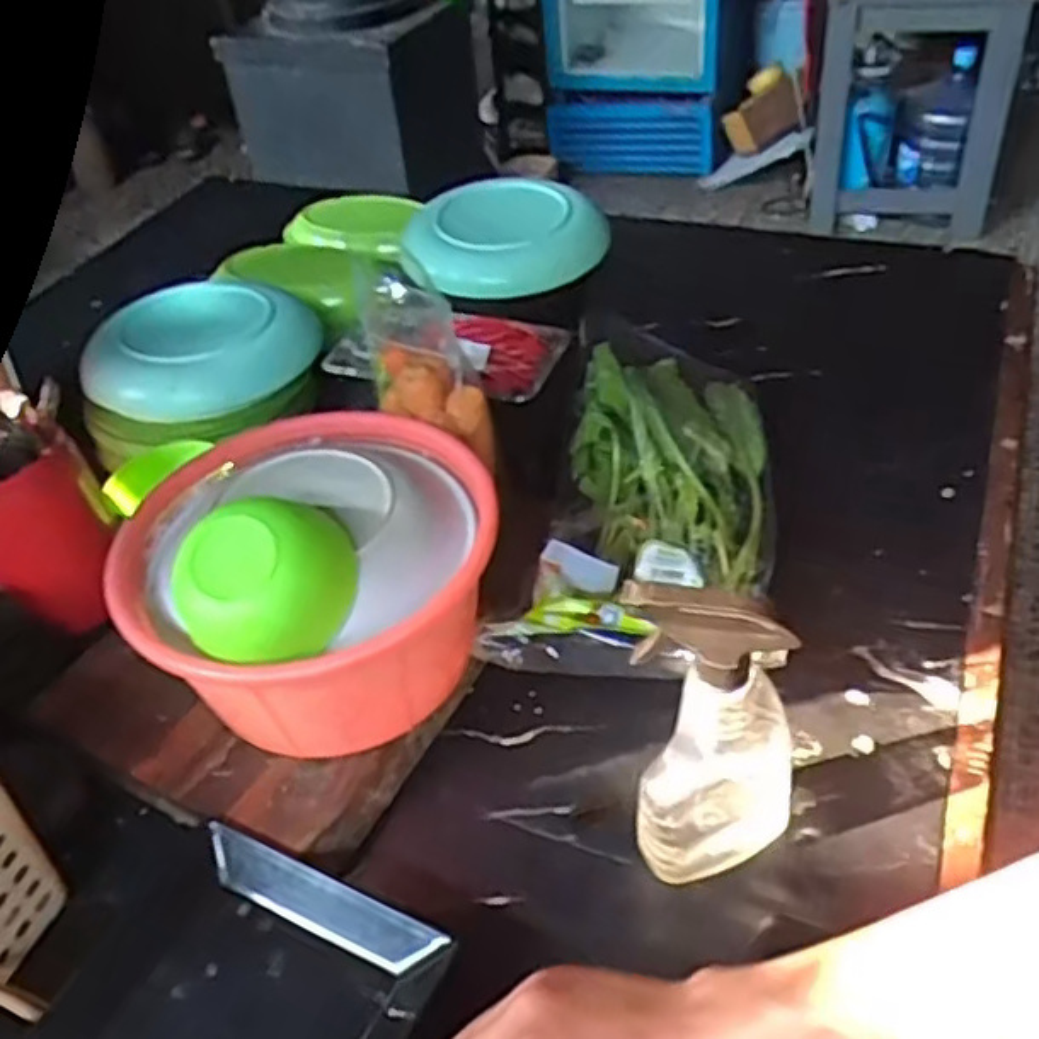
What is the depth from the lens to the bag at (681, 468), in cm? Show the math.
Edge pixels: (598, 342), (764, 587)
Real size parallel to the image plane ≈ 25.3 cm
Size in the image = √((764 − 598)² + (587 − 342)²) = 296 px
Focal length ≈ 970 px
Depth = focal length × real size ÷ size in the image = 970 × 25.3 ÷ 296 = 82.9 cm
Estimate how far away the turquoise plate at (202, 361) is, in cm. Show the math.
Edge pixels: (80, 380), (320, 321)
Real size parallel to the image plane ≈ 26.1 cm
Size in the image = √((320 − 80)² + (380 − 321)²) = 247 px
Depth = focal length × real size ÷ size in the image = 970 × 26.1 ÷ 247 = 102.5 cm
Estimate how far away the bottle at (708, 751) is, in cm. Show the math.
Edge pixels: (693, 587), (712, 877)
Real size parallel to the image plane ≈ 16.9 cm
Size in the image = √((712 − 693)² + (877 − 587)²) = 291 px
Depth = focal length × real size ÷ size in the image = 970 × 16.9 ÷ 291 = 56.3 cm
